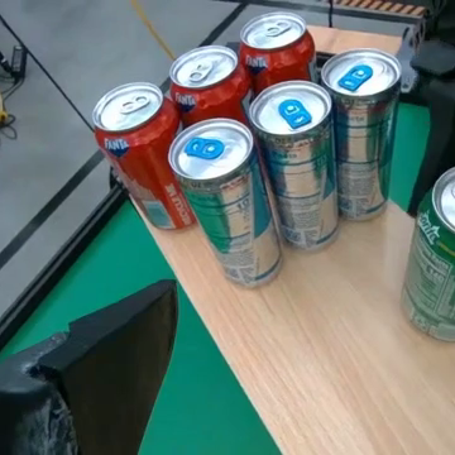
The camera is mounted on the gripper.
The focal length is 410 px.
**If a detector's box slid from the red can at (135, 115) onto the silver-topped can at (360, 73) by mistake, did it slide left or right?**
right

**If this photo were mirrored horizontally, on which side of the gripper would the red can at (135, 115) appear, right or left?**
right

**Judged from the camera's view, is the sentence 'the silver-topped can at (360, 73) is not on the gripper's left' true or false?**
true

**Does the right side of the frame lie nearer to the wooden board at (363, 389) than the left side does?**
yes

